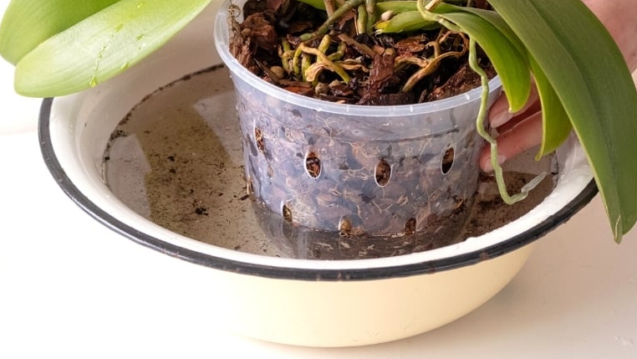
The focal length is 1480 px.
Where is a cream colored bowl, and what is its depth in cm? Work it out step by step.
Position in the image: (276, 278)
Edges: (43, 149), (488, 298)
Size in the image = √((488 − 43)² + (298 − 149)²) = 469 px
True size ≈ 24.6 cm
Depth = focal length × true size ÷ size in the image = 1480 × 24.6 ÷ 469 = 77.6 cm
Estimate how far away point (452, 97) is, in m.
0.79
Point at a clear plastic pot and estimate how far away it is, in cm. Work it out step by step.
Position in the image: (354, 166)
Edges: (241, 129), (471, 199)
Size in the image = √((471 − 241)² + (199 − 129)²) = 240 px
True size ≈ 13.2 cm
Depth = focal length × true size ÷ size in the image = 1480 × 13.2 ÷ 240 = 81.4 cm
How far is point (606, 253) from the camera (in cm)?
92.1
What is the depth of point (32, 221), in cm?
95.2
